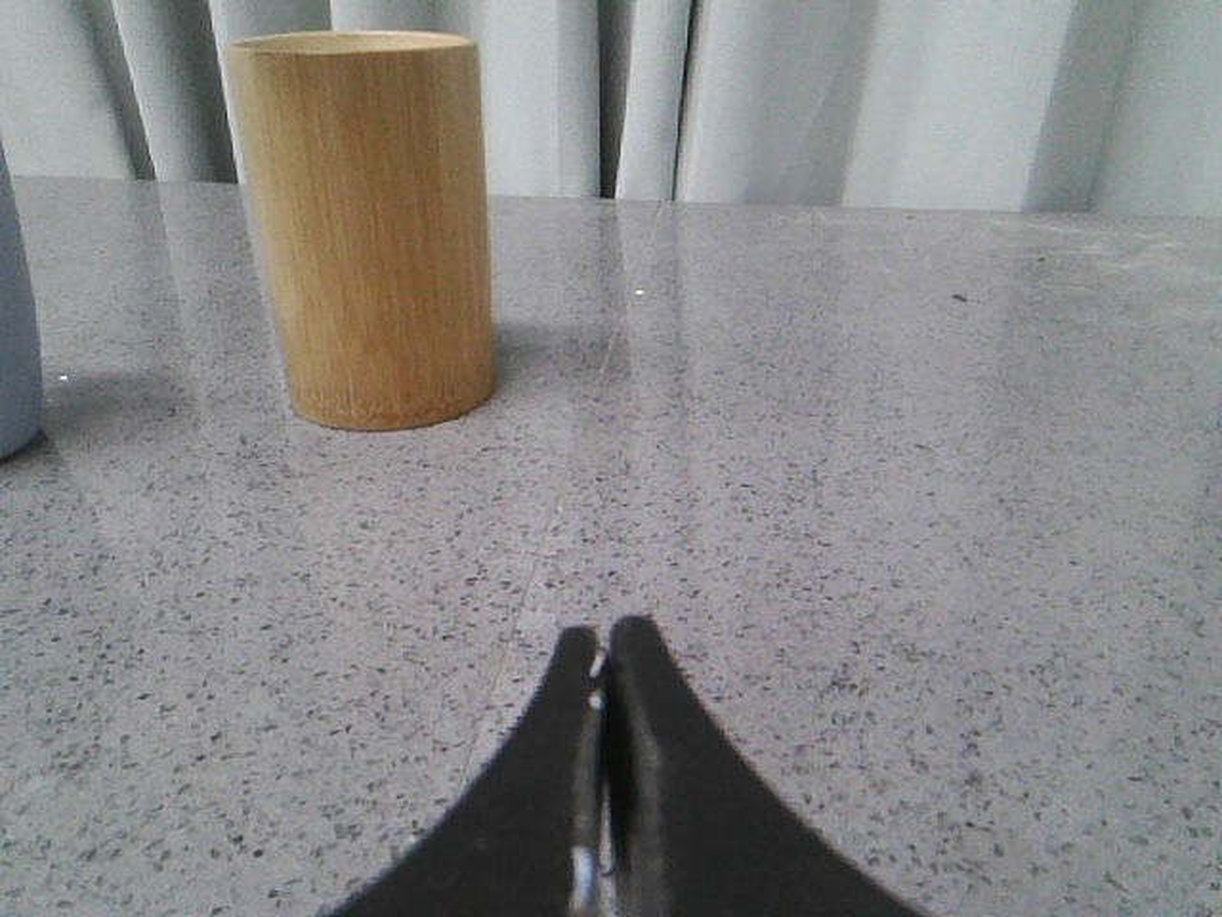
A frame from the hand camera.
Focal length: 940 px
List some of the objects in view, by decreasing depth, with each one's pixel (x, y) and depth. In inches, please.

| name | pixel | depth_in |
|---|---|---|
| white curtain | [1106, 106] | 24.8 |
| wooden cup | [363, 151] | 11.5 |

